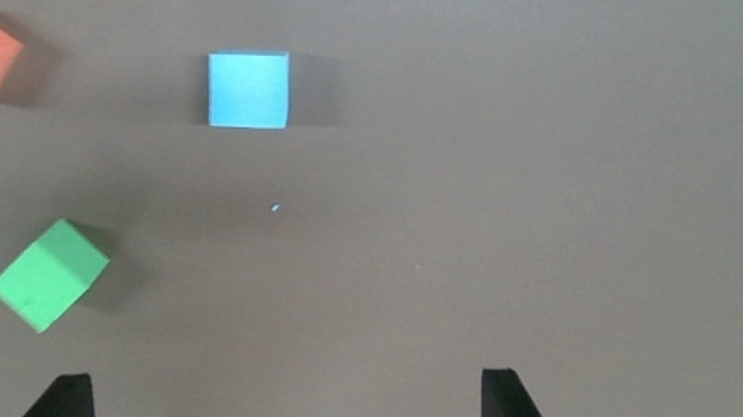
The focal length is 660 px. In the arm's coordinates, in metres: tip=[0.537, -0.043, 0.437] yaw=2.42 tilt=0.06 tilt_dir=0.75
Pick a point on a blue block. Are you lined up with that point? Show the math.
Blue block: at (250, 80)
Spot straight below the gripper: (317, 124)
Error right in the picture ≈ -0.052 m
Error up in the picture ≈ 0.045 m
Picture right, in the arm's axes = (cos(yaw), sin(yaw)) = (cos(2.42), sin(2.42)) = (-0.751, 0.661)
Picture up, in the arm's axes = (-sin(yaw), cos(yaw)) = (-0.661, -0.751)
Move = error right * picture right + error up * picture up = -0.052 * (-0.751, 0.661) + 0.045 * (-0.661, -0.751) = (0.009, -0.068) m
Target = tip + move = (0.537, -0.043) + (0.009, -0.068) = (0.546, -0.111) m
Distance to move = sqrt(0.009^2 + (-0.068)^2) = 0.069 m
Lined up (within 0.02 m)? 0.069 >= 0.02, so no
